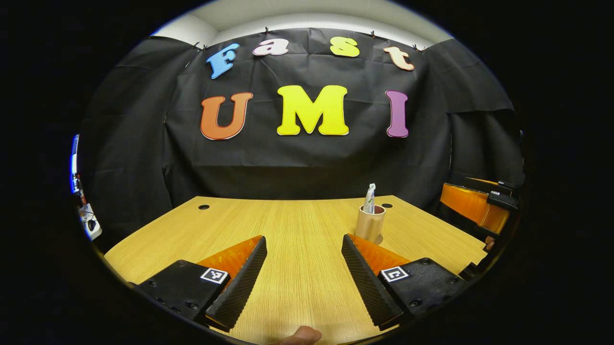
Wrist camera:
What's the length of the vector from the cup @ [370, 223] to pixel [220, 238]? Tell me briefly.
Best guess: 15.6 in.
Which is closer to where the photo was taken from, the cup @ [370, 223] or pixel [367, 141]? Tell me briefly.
The cup @ [370, 223] is the nearer one.
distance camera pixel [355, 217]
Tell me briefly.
Maybe 20.4 in.
